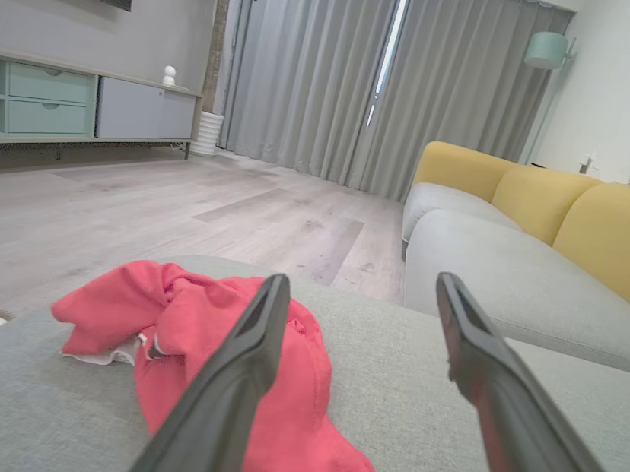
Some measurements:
### Tell me if the spot at column 542, row 142 is beyond 200 centimeters from the camera. (yes/no)
yes

### The spot at column 394, row 435 vs the spot at column 580, row 230, which is nearer the lens? Answer in a sentence.
In the comparison between the spot at column 394, row 435 and the spot at column 580, row 230, the closer to the camera is the spot at column 394, row 435.

### Tell me how far into the scene the spot at column 580, row 293 sits, measured from the camera. Answer in a sentence.
The depth of the spot at column 580, row 293 is 76 centimeters.

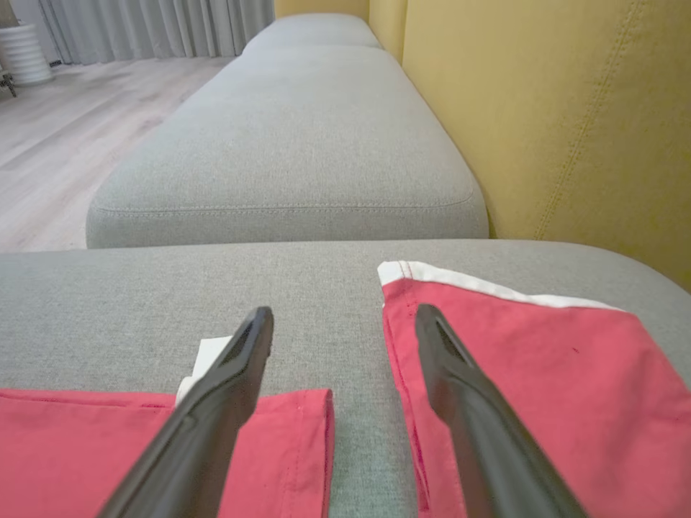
### Tell me if the spot at column 297, row 89 is beyond 140 centimeters from the camera. (yes/no)
no

### The spot at column 214, row 306 vs the spot at column 152, row 34, which is nearer the lens? Answer in a sentence.
In the comparison between the spot at column 214, row 306 and the spot at column 152, row 34, the closer to the camera is the spot at column 214, row 306.

### Tell me how far into the scene the spot at column 62, row 232 sits, measured from the camera. Answer in a sentence.
The depth of the spot at column 62, row 232 is 100 centimeters.

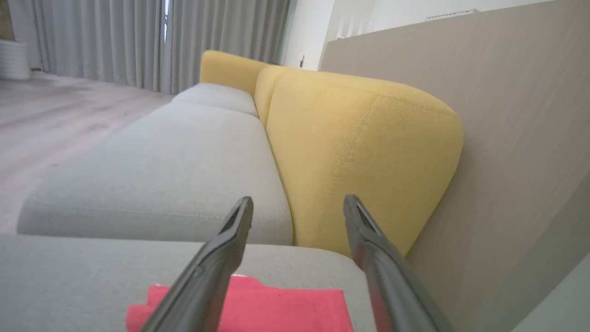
### Tell me if the spot at column 499, row 23 is beyond 30 centimeters from the camera. (yes/no)
yes

### The spot at column 109, row 109 vs the spot at column 434, row 265, which is nearer the lens? Answer in a sentence.
In the comparison between the spot at column 109, row 109 and the spot at column 434, row 265, the closer to the camera is the spot at column 434, row 265.

### Tell me how far into the scene the spot at column 66, row 56 sits, measured from the camera. Answer in a sentence.
The depth of the spot at column 66, row 56 is 266 centimeters.

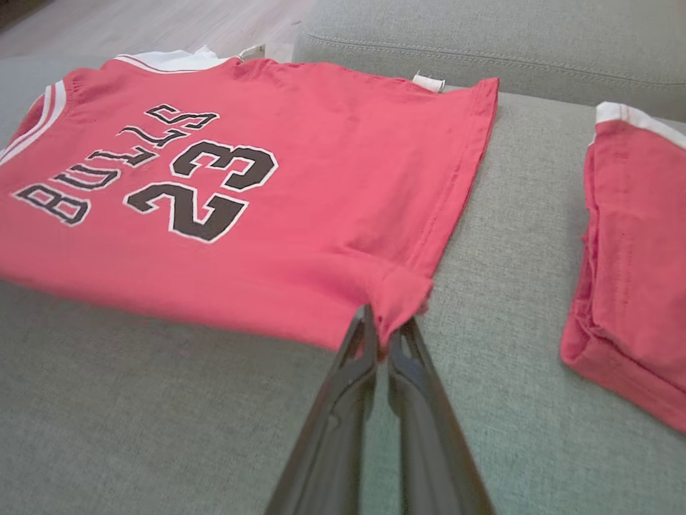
### Tell me if the spot at column 53, row 334 is beyond 16 centimeters from the camera. (yes/no)
yes

### The spot at column 121, row 463 vs the spot at column 330, row 210, which is nearer the lens? Answer in a sentence.
In the comparison between the spot at column 121, row 463 and the spot at column 330, row 210, the closer to the camera is the spot at column 121, row 463.

### Tell me how far into the scene the spot at column 118, row 143 sits, measured from the camera. Answer in a sentence.
The depth of the spot at column 118, row 143 is 30 centimeters.

